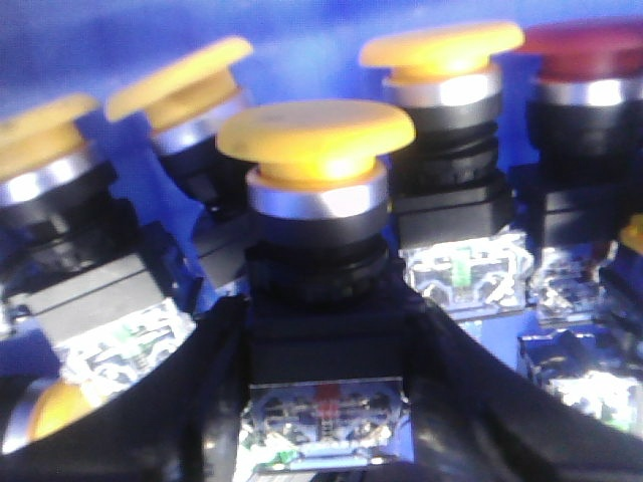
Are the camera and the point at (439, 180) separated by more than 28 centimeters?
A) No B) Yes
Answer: A
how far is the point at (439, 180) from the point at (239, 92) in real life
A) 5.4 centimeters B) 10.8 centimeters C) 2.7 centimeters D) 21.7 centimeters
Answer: A
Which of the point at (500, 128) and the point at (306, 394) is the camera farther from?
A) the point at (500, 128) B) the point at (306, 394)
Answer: A
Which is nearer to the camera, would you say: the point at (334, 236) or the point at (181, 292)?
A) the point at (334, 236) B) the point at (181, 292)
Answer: A
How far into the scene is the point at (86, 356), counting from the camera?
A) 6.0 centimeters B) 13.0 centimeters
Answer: B
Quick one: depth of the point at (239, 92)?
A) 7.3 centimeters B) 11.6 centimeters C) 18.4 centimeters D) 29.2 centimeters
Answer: B
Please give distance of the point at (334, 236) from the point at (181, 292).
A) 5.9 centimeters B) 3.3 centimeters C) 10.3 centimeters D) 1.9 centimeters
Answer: A
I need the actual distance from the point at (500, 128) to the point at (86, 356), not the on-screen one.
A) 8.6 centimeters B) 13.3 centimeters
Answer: B
